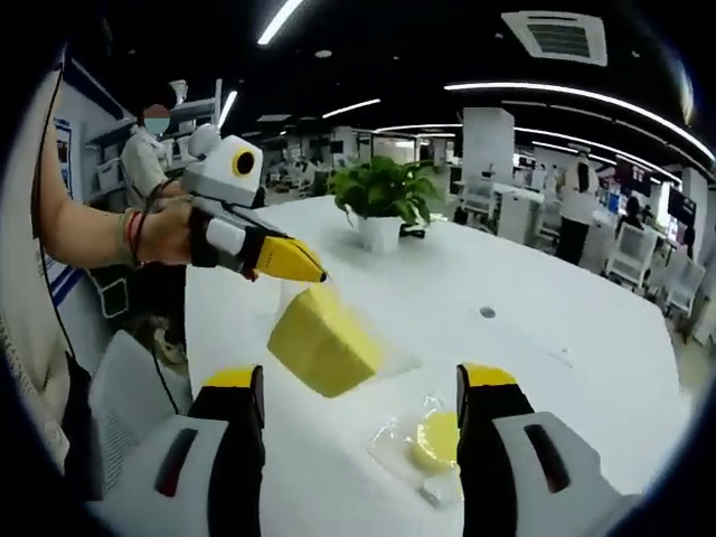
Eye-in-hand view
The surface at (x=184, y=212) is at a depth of 17.2 cm.
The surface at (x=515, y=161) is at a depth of 448.2 cm.
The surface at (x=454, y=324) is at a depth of 46.5 cm.
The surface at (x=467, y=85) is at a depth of 290.4 cm.
